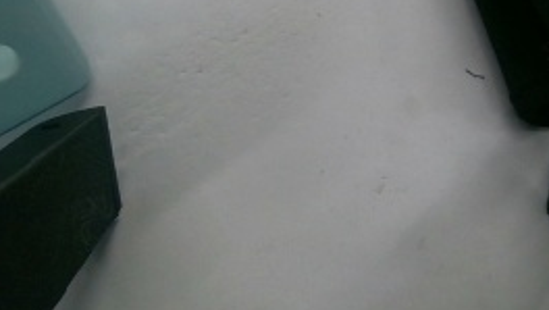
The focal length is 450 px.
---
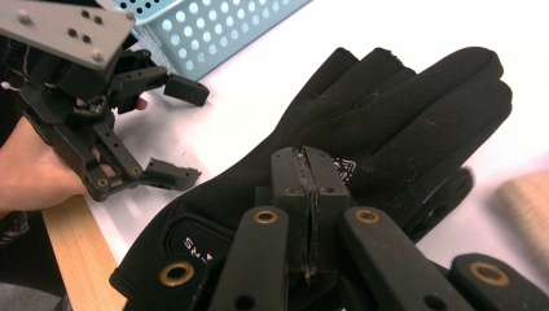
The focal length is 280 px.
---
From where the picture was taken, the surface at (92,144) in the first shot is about 3.1 inches away.
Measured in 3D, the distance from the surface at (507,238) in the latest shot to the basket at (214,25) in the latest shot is 11.5 inches.
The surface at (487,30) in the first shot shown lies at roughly 4.3 inches from the camera.
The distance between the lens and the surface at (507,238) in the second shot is 6.2 inches.
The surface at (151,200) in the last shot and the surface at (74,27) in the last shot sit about 5.4 inches from each other.
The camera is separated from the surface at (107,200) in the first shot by 3.3 inches.
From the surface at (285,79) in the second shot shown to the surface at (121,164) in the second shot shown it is 6.5 inches.
